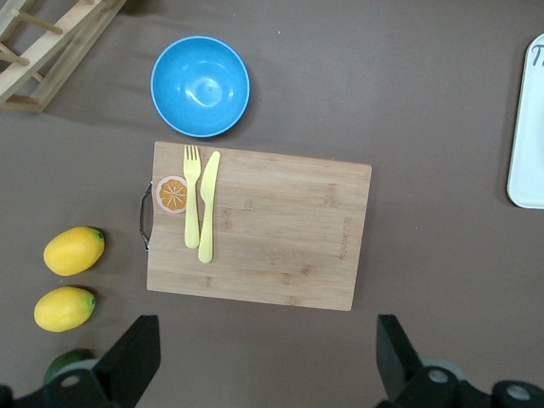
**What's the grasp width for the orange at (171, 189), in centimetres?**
4.6

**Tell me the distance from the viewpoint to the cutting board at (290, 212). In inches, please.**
22.3

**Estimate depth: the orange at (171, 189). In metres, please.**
0.557

